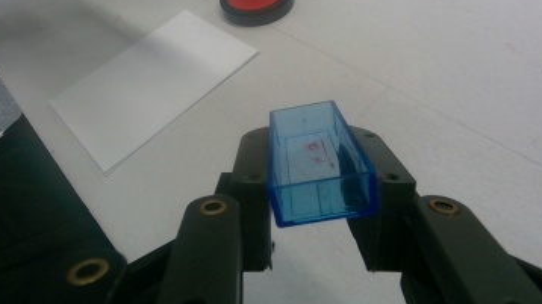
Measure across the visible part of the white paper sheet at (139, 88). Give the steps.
Physical size ≈ 14.7 cm
Opposite edges: (77, 139), (215, 28)
Size in pixels = √((215 − 77)² + (139 − 28)²) = 177 px
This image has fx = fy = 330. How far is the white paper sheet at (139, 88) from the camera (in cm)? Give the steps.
Depth = focal length × physical size ÷ size in pixels = 330 × 14.7 ÷ 177 = 27.4 cm
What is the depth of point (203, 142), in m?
0.228
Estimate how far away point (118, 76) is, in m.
0.279
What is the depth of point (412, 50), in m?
0.251
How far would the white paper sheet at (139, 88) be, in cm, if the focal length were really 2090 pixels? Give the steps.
Depth = focal length × physical size ÷ size in pixels = 2090 × 14.7 ÷ 177 = 173.6 cm
